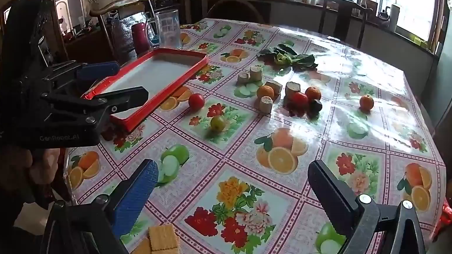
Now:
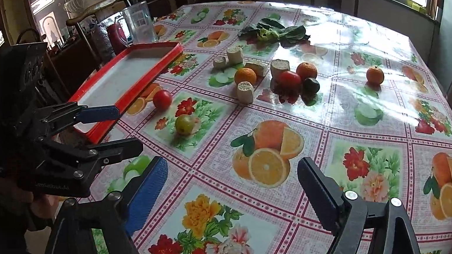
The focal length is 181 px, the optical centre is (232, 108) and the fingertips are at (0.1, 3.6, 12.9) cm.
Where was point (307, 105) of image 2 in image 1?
[311, 120]
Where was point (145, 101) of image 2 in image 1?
[177, 101]
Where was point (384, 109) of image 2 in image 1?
[370, 128]
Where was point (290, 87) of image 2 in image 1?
[299, 105]
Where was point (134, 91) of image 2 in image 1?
[168, 90]
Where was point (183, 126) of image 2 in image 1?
[218, 124]
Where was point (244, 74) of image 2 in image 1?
[266, 90]
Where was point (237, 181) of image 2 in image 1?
[259, 168]
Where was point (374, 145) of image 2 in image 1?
[360, 152]
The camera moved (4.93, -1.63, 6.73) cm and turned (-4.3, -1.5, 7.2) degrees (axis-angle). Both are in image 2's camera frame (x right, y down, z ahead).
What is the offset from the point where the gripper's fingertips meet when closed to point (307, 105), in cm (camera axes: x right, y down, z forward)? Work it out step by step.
Same point in image 1: (311, 120)
Lens distortion: too large to triangulate
Depth by eye ≈ 24.5 cm
Right of the camera ≈ 10.9 cm
Down from the camera ≈ -0.5 cm
From the fingertips = (right, down, depth) - fingertips = (10.9, -0.5, 24.5) - (0.1, 3.6, 12.9) = (10.8, -4.1, 11.6) cm
Between the fingers? no
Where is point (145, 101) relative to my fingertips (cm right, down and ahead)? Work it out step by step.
Same point in image 1: (177, 101)
Lens distortion: too large to triangulate
Depth by eye ≈ 29.8 cm
Right of the camera ≈ -15.6 cm
Down from the camera ≈ -1.2 cm
From the fingertips = (right, down, depth) - fingertips = (-15.6, -1.2, 29.8) - (0.1, 3.6, 12.9) = (-15.7, -4.8, 16.9) cm
Between the fingers? no
